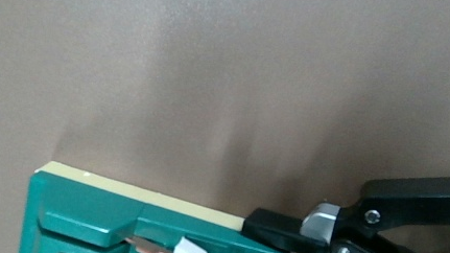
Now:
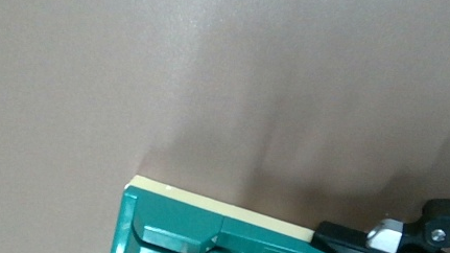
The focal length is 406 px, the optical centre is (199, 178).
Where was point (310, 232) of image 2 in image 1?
[240, 220]
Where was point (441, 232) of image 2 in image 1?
[375, 213]
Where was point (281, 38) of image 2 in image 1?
[204, 5]
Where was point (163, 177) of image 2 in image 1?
[82, 163]
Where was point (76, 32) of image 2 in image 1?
out of view
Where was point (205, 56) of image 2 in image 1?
[122, 26]
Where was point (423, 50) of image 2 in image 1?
[356, 19]
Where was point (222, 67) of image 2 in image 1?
[142, 38]
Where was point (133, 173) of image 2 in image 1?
[47, 158]
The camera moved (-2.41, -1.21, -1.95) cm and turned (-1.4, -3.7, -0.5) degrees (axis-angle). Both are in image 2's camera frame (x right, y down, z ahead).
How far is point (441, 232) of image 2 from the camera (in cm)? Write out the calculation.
In image 1: (375, 213)
Lens distortion: small
With the camera's turn undone = (375, 213) rotated by (1.4, 3.7, 0.5) degrees = (406, 206)
Disparity in x = 406 − 441 = -35 px
Pixels from centre = 406 − 199 = 207 px
Depth = (focal length × move right − pixels from centre × move ahead) / disparity = (406 × (-2.41) − 207 × (-1.95)) / (-35) = (-978.46 − (-403.65)) / (-35) = -574.81 / (-35) = 16.4 cm
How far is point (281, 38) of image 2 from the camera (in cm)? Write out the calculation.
In image 1: (204, 5)
Lens distortion: small
With the camera's turn undone = (204, 5) rotated by (1.4, 3.7, 0.5) degrees = (232, -7)
Disparity in x = 232 − 281 = -49 px
Pixels from centre = 232 − 199 = 33 px
Depth = (focal length × move right − pixels from centre × move ahead) / disparity = (406 × (-2.41) − 33 × (-1.95)) / (-49) = (-978.46 − (-64.35)) / (-49) = -914.11 / (-49) = 18.7 cm
